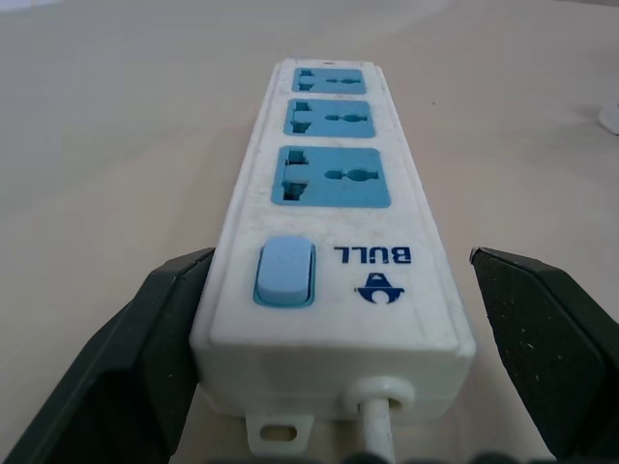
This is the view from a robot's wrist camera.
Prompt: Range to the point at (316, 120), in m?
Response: I'd say 0.143 meters.

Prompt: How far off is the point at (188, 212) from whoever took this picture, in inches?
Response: Close to 6.3 inches.

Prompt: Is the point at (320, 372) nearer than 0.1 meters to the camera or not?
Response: Yes

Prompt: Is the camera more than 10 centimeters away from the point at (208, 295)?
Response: No

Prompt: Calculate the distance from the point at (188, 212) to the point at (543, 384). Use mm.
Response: Looks like 134 millimeters.

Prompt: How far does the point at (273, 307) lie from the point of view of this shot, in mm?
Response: 75 millimeters, roughly.

